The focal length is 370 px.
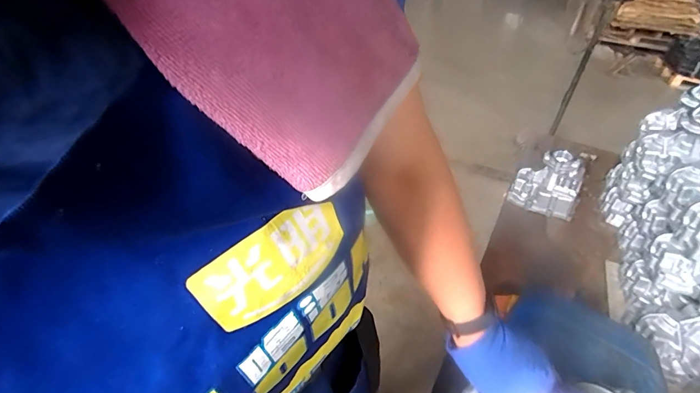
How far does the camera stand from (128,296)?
14.8cm

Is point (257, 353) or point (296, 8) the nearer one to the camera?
point (296, 8)

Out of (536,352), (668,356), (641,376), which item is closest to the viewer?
(536,352)

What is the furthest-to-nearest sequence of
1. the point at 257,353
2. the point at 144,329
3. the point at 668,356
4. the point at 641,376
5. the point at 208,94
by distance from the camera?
the point at 668,356 > the point at 641,376 > the point at 257,353 > the point at 144,329 > the point at 208,94

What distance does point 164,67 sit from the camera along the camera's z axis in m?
0.116

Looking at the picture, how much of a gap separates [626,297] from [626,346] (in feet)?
1.485

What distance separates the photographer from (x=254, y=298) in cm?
17.3

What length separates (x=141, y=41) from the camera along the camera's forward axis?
0.113 metres

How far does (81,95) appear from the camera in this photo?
13.2cm

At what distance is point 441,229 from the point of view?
1.108 feet

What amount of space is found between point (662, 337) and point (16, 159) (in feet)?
3.906

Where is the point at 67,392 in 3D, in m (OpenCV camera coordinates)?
(-0.104, 0.072, 0.139)

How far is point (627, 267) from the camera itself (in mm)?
1113

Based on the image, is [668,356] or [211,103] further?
[668,356]

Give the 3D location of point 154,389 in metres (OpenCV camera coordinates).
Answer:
(-0.080, 0.080, 0.155)

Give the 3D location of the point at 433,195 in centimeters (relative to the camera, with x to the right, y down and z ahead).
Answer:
(7.3, -0.1, 32.4)

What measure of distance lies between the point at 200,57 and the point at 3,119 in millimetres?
67

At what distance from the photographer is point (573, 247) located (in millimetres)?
1241

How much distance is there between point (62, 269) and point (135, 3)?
9.5 cm

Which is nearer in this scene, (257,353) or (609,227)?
(257,353)

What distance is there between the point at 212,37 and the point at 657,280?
4.148ft

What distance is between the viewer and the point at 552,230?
1313 mm

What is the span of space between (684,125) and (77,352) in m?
1.481
